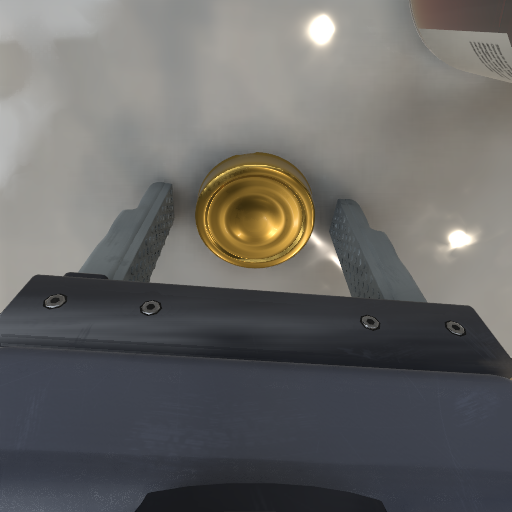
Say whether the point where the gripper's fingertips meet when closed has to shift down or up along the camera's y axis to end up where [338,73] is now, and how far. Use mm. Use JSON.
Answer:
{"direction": "up", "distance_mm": 48}

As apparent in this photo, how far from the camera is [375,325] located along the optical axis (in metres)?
0.073

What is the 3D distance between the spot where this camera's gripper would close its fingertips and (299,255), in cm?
3.9

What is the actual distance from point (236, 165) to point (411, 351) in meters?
0.099

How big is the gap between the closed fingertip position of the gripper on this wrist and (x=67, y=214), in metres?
0.097

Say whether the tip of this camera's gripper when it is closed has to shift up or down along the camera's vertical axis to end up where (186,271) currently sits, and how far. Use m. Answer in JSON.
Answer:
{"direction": "down", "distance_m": 0.033}

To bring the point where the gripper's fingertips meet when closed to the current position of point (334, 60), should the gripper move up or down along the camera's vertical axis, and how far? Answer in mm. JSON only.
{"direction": "up", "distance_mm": 52}

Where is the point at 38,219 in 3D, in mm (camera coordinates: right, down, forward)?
(-114, -19, 166)

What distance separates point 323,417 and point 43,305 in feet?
0.202

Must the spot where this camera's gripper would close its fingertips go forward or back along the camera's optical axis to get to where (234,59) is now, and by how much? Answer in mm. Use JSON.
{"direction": "back", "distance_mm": 39}

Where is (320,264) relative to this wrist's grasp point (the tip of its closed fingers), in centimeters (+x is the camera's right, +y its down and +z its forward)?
(3.8, 2.9, 2.2)

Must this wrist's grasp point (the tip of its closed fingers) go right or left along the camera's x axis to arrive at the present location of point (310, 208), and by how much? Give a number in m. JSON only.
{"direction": "right", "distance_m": 0.026}

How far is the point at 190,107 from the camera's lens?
134 mm

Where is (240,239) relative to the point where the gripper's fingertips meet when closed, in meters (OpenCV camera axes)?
(-0.007, 0.016, -0.003)

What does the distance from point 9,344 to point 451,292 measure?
0.217 meters

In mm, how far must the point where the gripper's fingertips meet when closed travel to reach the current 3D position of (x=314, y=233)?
36

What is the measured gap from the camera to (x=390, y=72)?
0.413 feet

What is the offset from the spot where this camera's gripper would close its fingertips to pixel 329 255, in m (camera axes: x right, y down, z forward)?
(0.043, 0.024, 0.018)

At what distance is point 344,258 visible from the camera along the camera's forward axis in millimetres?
142

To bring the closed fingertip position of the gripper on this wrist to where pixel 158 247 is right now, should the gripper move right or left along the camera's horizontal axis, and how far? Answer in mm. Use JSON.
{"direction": "left", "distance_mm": 40}
